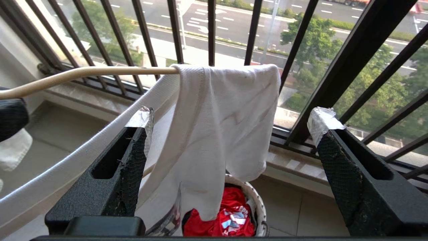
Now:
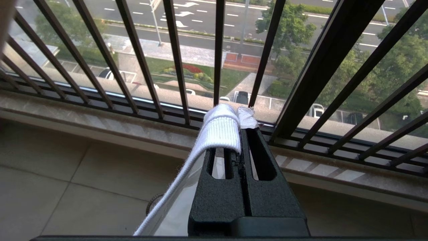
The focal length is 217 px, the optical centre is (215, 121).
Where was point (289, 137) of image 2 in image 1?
[303, 143]
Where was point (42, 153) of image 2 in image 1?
[80, 135]
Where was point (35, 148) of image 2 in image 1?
[74, 130]
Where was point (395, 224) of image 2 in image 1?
out of view
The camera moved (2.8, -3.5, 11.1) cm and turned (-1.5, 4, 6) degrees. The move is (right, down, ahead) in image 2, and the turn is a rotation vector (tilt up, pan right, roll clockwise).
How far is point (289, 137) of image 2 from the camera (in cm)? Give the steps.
Match in image 1: (303, 143)
Lens distortion: small
With the camera's turn undone = (303, 143) rotated by (1.5, -4, -6) degrees = (287, 129)
Parallax in y = 129 - 137 = -8 px, too small to triangulate
Depth: about 97.8 cm
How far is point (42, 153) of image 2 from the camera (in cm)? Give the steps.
Match in image 1: (80, 135)
Lens distortion: small
With the camera's turn undone = (80, 135) rotated by (1.5, -4, -6) degrees = (60, 145)
Parallax in x = 60 - 42 = 18 px
Pixels from centre = 60 - 215 = -155 px
Depth = (focal length * move right - pixels from centre * move ahead) / parallax = (217 * 2.8 - (-155) * 11.1) / 18 = (607.6 - (-1720.5)) / 18 = 2328.1 / 18 = 129.3 cm
